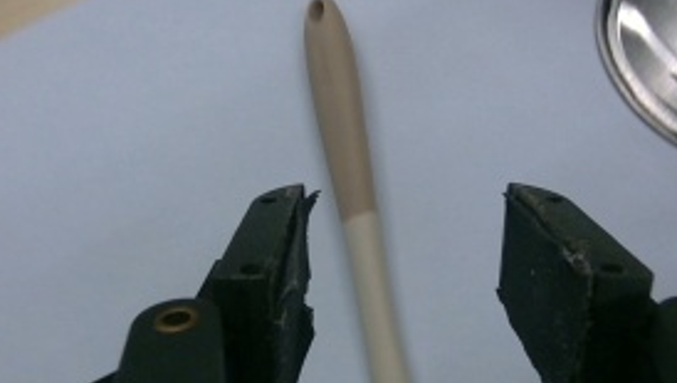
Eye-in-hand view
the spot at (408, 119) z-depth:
252 mm.
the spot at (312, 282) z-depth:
224 mm.
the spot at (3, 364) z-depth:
225 mm.
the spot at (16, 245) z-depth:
248 mm.
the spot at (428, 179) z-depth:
238 mm.
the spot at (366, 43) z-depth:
274 mm.
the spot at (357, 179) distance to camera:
232 mm.
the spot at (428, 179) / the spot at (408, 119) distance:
33 mm.
